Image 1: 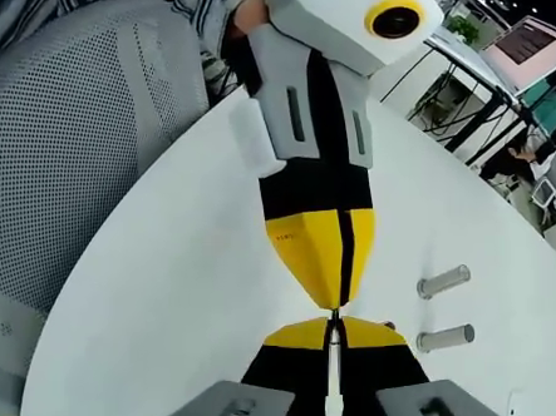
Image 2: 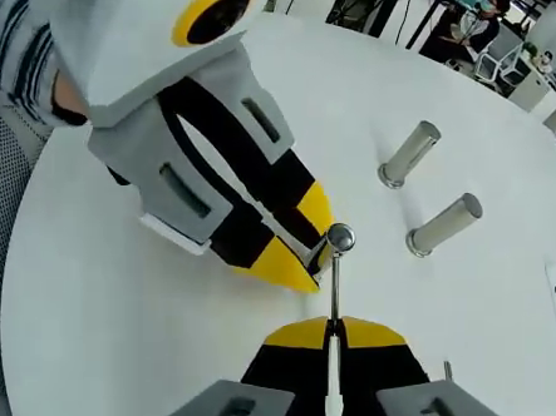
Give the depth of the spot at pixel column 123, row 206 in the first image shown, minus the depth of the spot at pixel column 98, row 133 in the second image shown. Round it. 0.14 m
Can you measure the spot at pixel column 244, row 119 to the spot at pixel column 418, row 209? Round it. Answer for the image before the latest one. 0.31 m
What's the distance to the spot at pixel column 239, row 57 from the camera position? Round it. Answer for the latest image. 0.11 m
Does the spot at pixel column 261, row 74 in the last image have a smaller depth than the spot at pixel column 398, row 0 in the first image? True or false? false
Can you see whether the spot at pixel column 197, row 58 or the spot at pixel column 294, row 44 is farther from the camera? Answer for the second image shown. the spot at pixel column 294, row 44
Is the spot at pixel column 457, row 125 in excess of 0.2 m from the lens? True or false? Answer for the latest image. true
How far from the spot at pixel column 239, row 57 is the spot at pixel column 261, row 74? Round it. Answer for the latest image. 0.16 m
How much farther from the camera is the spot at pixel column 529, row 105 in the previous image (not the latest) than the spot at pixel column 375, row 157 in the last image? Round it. 0.74 m
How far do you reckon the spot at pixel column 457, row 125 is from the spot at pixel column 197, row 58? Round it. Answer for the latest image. 0.36 m
